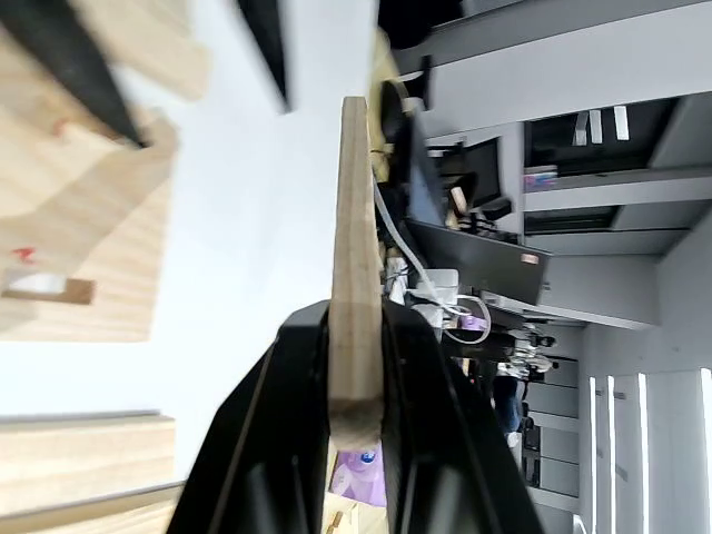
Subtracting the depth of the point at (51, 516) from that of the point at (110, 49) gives 28 mm.
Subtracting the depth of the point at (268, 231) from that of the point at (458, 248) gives 305 mm.
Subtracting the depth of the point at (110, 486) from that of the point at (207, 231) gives 58 mm.
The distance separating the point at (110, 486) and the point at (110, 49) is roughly 266 mm.
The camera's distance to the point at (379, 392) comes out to 73 mm.
